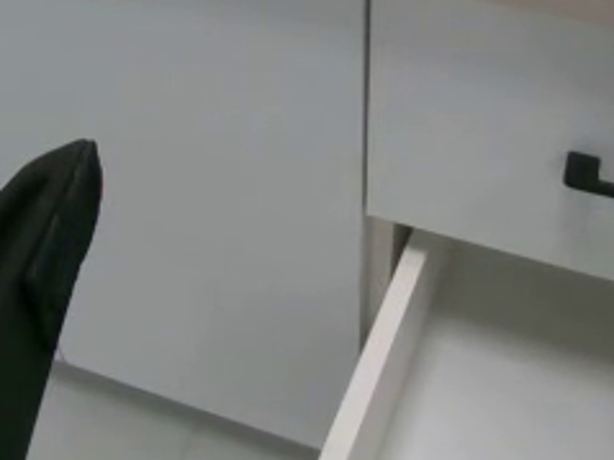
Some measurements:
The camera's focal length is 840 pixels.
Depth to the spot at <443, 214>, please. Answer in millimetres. 599 millimetres
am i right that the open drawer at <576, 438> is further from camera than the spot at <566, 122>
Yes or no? yes
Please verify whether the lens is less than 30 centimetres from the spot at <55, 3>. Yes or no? no
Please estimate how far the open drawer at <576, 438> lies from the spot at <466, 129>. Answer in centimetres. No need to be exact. 31 centimetres
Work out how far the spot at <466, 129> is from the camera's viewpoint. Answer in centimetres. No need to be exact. 53 centimetres
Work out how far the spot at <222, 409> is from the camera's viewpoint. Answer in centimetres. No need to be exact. 95 centimetres
